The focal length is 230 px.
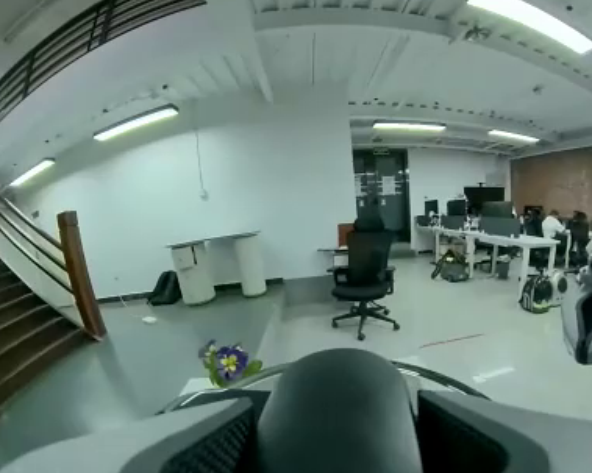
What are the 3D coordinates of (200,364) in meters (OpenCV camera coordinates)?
(-0.669, 0.830, 1.403)

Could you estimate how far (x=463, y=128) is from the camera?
401.1 centimetres

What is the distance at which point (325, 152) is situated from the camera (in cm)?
301.9

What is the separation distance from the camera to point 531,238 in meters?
2.207

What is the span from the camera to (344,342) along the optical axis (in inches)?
76.25

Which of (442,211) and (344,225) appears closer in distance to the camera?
(344,225)

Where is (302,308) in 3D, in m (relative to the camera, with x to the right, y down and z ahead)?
(0.068, 0.907, 2.892)

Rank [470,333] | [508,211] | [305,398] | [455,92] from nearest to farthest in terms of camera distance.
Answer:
[305,398] → [470,333] → [508,211] → [455,92]

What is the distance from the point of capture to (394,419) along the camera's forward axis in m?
0.068

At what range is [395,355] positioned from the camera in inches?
63.38

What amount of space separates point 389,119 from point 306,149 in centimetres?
164.3

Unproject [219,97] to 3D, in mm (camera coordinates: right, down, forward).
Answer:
(-1031, -1856, 3004)

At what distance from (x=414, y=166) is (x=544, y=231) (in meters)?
3.328

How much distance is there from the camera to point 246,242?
2739 mm

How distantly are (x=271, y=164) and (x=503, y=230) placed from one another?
3.126 meters

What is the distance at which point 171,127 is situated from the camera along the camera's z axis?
3.072 meters

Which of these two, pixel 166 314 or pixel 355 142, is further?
pixel 355 142

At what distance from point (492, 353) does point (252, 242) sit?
2.648 metres

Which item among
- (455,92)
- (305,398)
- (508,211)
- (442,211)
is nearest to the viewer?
(305,398)

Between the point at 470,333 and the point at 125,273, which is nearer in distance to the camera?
the point at 470,333

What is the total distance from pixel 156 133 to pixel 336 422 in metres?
3.905

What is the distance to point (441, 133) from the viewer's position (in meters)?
4.191

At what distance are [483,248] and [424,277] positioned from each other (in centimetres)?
165.8
